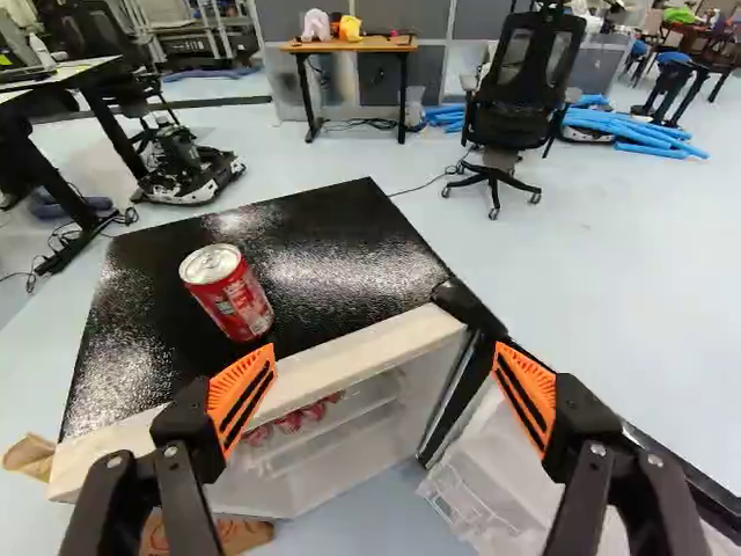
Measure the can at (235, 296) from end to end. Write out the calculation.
Actual size ≈ 11.1 cm
Endpoints: (197, 250), (265, 332)
Size in pixels = sqrt((265 - 197)^2 + (332 - 250)^2) = 107 px
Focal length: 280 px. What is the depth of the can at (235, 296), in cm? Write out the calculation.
Distance = focal length * actual size / size in pixels = 280 * 11.1 / 107 = 29.0 cm
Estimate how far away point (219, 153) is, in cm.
212.5
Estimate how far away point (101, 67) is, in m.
1.348
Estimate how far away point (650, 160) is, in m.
2.359
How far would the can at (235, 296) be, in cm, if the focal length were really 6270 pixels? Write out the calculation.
Distance = focal length * actual size / size in pixels = 6270 * 11.1 / 107 = 650.4 cm
